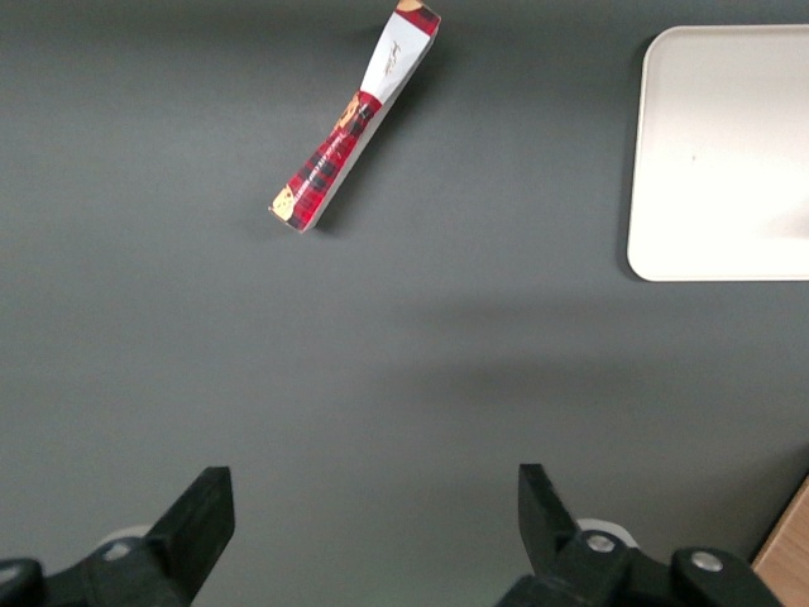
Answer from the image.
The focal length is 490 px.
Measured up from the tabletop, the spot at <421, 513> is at 0 millimetres.
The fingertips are 416 millimetres off the tabletop.
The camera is 565 millimetres above the tabletop.
